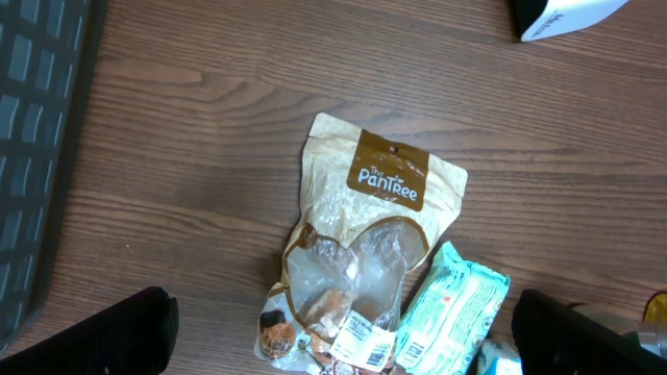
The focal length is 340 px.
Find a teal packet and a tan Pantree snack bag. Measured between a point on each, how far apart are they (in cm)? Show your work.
Teal packet: at (454, 305), depth ≈ 30.2 cm
Tan Pantree snack bag: at (383, 191), depth ≈ 28.5 cm
Offset in the image plane ≈ 12.3 cm
Depth offset = 30.2 − 28.5 = 1.7 cm
Total distance = √(offset in the image plane² + depth offset²) = √(12.3² + 1.7²) = 12.4 cm
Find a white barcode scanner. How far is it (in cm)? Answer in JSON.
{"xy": [547, 17], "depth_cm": 28.7}
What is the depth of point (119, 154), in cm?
29.8
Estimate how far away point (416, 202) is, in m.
0.291
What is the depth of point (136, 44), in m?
0.298
